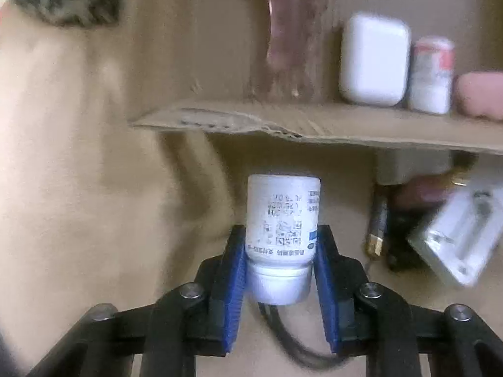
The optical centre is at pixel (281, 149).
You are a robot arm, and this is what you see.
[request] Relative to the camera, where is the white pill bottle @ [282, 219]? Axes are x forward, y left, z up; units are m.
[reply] [0.100, -0.001, -0.023]
